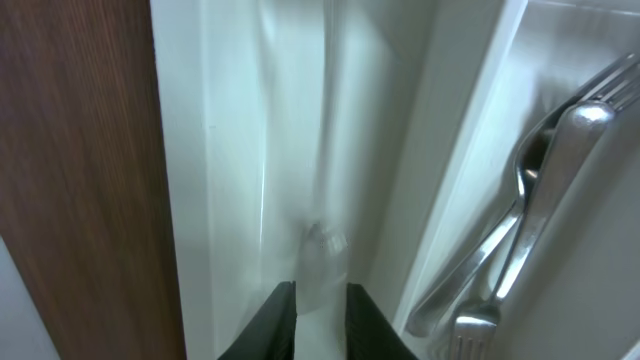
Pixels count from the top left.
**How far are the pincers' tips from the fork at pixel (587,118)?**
142 mm

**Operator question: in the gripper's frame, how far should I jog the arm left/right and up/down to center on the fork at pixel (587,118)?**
right by 119 mm and up by 37 mm

